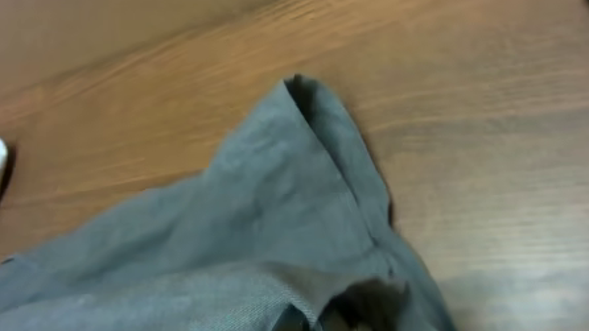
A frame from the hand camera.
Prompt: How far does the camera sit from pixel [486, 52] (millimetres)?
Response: 285 millimetres

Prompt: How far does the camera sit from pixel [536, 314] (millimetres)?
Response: 218 millimetres

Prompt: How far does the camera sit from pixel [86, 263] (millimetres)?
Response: 377 millimetres

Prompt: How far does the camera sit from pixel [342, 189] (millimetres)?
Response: 292 millimetres

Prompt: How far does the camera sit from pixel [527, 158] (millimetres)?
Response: 248 millimetres

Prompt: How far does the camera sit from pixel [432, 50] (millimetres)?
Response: 306 millimetres

